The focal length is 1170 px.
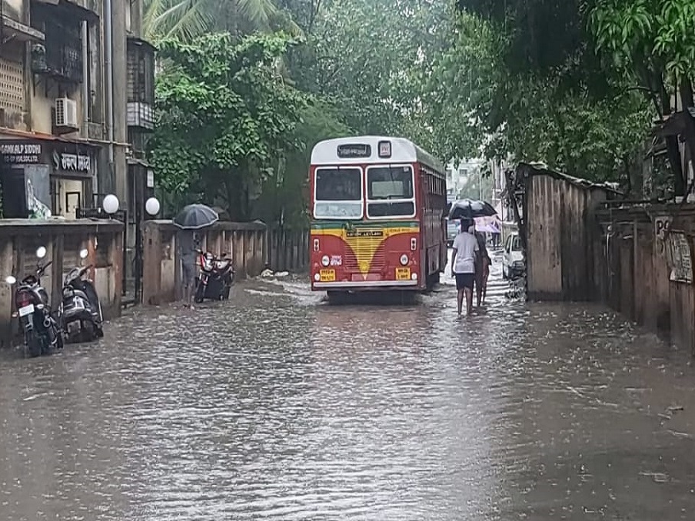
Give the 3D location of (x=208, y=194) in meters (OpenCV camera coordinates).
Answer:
(-4.42, -2.12, 37.51)

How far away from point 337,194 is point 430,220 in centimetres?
312

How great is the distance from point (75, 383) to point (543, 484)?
6.66 m

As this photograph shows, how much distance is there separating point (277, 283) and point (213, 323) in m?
12.9

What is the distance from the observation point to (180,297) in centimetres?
2612

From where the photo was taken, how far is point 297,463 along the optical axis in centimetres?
834

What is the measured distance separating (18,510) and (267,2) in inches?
1297

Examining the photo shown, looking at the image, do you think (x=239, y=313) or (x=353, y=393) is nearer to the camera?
(x=353, y=393)

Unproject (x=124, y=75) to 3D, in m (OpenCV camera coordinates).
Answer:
(-5.49, -4.55, 29.03)

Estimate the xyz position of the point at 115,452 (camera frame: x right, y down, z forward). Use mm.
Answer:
(-1743, 1443, 8876)

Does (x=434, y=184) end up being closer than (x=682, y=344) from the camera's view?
No

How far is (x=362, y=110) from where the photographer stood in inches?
1601

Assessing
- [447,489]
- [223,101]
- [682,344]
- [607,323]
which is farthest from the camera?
[223,101]

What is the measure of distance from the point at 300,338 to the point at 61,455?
8.83 meters

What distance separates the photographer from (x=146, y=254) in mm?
24089

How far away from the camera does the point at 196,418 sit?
10426 millimetres

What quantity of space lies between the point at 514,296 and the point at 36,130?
1081cm

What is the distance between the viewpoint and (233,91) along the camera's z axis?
34256 millimetres

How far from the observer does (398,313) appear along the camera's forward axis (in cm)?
2161

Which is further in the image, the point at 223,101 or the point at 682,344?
the point at 223,101

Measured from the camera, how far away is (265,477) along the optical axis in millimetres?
7929

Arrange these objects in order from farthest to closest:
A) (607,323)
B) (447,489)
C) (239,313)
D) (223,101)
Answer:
1. (223,101)
2. (239,313)
3. (607,323)
4. (447,489)

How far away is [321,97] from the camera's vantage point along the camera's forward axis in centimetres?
3974
